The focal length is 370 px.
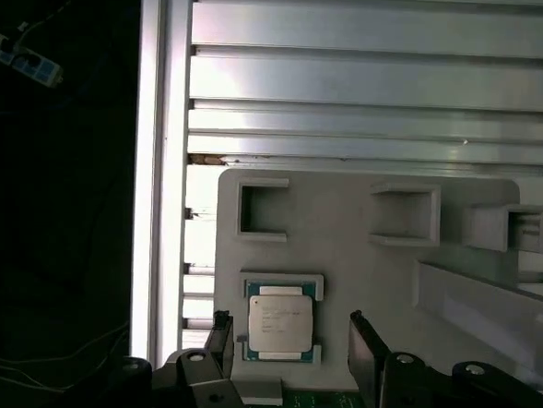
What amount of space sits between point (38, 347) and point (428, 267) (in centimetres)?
122.6

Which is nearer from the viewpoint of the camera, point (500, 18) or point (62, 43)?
point (500, 18)

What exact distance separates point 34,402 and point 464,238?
4.333 ft

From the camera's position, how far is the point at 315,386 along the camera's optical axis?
258 mm

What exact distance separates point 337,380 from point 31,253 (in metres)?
1.117

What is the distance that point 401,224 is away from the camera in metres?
0.260

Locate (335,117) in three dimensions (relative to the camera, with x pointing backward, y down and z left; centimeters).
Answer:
(-26.8, -6.3, -4.7)

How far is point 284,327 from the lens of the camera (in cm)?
24.4

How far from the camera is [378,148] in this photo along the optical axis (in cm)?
26.8

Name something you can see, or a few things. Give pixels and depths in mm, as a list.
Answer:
- slanted post [473, 300]: 186 mm
- grey fixture plate [344, 245]: 260 mm
- cpu [279, 323]: 244 mm
- ribbed aluminium table [371, 79]: 268 mm

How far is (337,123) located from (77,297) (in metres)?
1.080

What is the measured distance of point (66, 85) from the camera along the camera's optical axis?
3.538 feet

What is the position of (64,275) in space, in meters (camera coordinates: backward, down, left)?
(-1.077, 0.214, 0.617)

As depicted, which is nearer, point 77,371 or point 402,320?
point 402,320

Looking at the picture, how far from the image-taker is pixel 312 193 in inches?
10.29

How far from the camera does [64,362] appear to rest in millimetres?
1082

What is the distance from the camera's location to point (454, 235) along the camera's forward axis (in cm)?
26.3
